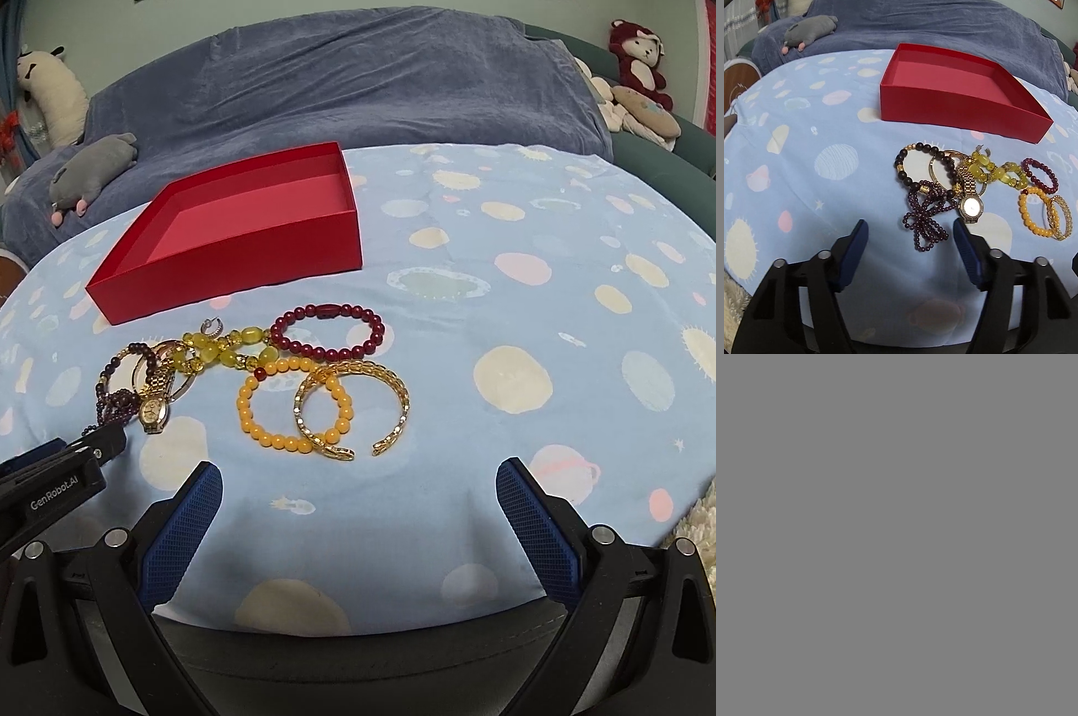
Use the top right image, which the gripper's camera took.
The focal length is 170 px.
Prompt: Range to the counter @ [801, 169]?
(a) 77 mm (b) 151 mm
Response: b

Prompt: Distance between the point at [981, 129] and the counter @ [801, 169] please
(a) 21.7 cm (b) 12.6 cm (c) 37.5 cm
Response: a

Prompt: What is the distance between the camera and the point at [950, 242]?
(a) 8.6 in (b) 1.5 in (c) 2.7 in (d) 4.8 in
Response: d

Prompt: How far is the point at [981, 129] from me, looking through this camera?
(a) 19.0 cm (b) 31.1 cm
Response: a

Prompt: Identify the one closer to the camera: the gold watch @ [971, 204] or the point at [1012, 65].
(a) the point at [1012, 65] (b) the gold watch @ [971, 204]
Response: b

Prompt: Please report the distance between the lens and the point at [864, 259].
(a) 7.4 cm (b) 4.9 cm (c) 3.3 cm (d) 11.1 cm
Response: d

